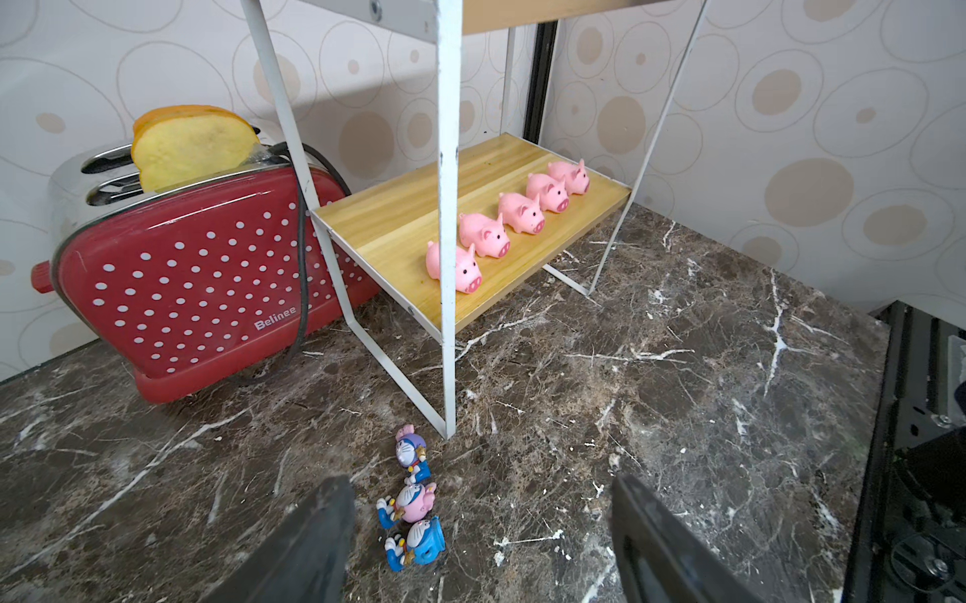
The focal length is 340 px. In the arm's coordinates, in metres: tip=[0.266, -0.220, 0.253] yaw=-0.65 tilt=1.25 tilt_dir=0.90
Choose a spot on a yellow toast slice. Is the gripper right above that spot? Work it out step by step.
Yellow toast slice: at (194, 143)
Spot straight below the gripper: (468, 600)
Gap right in the image ≈ -0.256 m
Gap up in the image ≈ 0.280 m
Image right, in the arm's axes = (cos(yaw), sin(yaw)) = (cos(-0.65), sin(-0.65)) = (0.796, -0.605)
Image up, in the arm's axes = (-sin(yaw), cos(yaw)) = (0.605, 0.796)
Move = gap right * image right + gap up * image up = -0.256 * (0.796, -0.605) + 0.280 * (0.605, 0.796) = (-0.034, 0.378) m
Target = tip + move = (0.266, -0.220) + (-0.034, 0.378) = (0.232, 0.158) m
Length of the move = sqrt((-0.034)^2 + 0.378^2) = 0.380 m
Lined up (within 0.02 m)? 0.380 >= 0.02, so no
